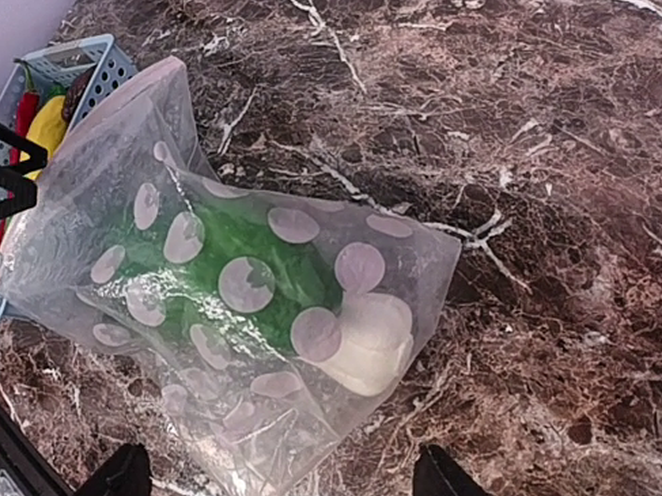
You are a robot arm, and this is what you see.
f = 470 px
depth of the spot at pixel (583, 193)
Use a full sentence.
The distance from the camera to the spot at pixel (583, 193) is 27.7 centimeters.

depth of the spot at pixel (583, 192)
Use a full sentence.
The distance from the camera to the spot at pixel (583, 192) is 27.7 centimeters.

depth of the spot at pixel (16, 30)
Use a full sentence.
The distance from the camera to the spot at pixel (16, 30) is 59.1 centimeters.

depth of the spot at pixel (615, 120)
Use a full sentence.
The distance from the camera to the spot at pixel (615, 120) is 28.0 centimeters.

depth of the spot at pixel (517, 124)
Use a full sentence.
The distance from the camera to the spot at pixel (517, 124) is 30.6 centimeters.

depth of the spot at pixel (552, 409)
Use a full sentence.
The distance from the camera to the spot at pixel (552, 409) is 24.8 centimeters.

